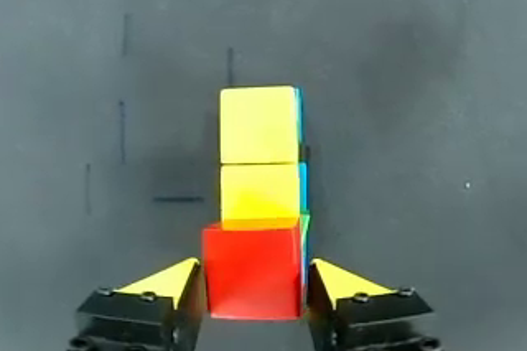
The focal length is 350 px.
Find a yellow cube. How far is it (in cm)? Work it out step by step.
Pixel: (257, 116)
Edges: (219, 125), (298, 125)
Span in the image = 298 - 219 = 79 px
True span ≈ 3.2 cm
Distance = focal length * true span / span in the image = 350 * 3.2 / 79 = 14.2 cm
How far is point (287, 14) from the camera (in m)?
0.234
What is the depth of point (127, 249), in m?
0.233
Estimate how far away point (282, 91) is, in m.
0.138
